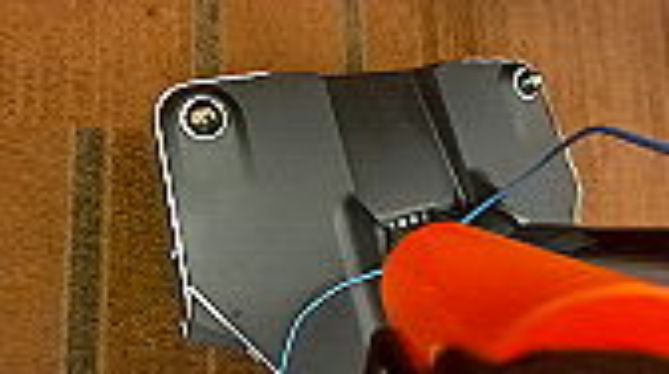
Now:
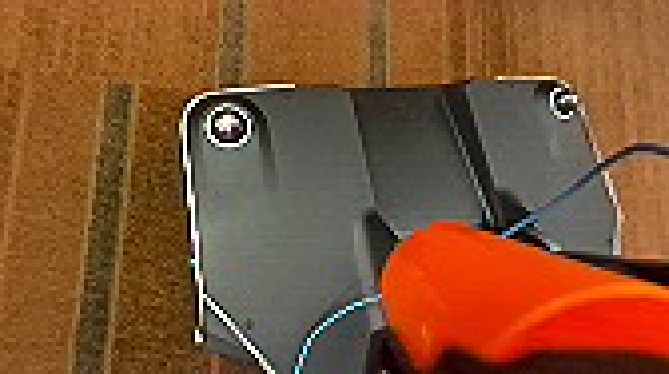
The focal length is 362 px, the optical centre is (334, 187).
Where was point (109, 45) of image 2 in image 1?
[76, 89]
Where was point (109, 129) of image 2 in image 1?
[82, 177]
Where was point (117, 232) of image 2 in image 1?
[100, 285]
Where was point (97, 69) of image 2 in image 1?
[64, 116]
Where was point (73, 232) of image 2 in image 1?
[52, 290]
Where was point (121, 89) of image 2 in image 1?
[92, 134]
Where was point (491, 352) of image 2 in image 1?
on the gripper
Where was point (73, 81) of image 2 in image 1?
[39, 131]
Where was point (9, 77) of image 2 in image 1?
out of view
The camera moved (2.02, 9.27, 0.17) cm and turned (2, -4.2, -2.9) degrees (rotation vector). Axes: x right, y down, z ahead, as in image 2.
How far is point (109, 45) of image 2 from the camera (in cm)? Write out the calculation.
Same point in image 1: (76, 89)
Lens distortion: small
Corrected for the turn = (76, 89) rotated by (-2, 4.2, 2.9) degrees = (121, 95)
Disparity in y = 95 - 45 = 50 px
Pixels from centre = 95 - 187 = -92 px
Depth = (focal length × move down - pixels from centre × move ahead) / disparity = (362 × 9.27 - (-92) × 0.17) / 50 = (3355.74 - (-15.64)) / 50 = 3371.38 / 50 = 67.4 cm
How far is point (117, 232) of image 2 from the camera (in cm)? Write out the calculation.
Same point in image 1: (100, 285)
Lens distortion: small
Corrected for the turn = (100, 285) rotated by (-2, 4.2, 2.9) degrees = (129, 283)
Disparity in y = 283 - 232 = 51 px
Pixels from centre = 283 - 187 = 96 px
Depth = (focal length × move down - pixels from centre × move ahead) / disparity = (362 × 9.27 - 96 × 0.17) / 51 = (3355.74 - 16.32) / 51 = 3339.42 / 51 = 65.5 cm
